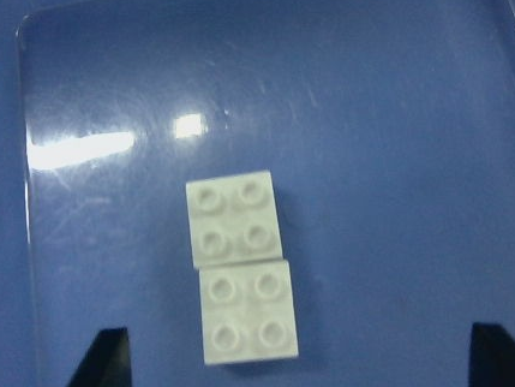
| the shallow blue plastic tray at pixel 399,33 left/right from fingers (cm; count right as positive) | +5 |
| the block at pixel 246,299 left or right of hand | left |
| forward fingertip travel left to the shallow blue plastic tray (cm) | 9 |
| jaw tips to the block at pixel 246,299 forward along the gripper's axis (cm) | 3 |
| Vertical fingertip aim correction toward the shallow blue plastic tray (wrist cam) | up |
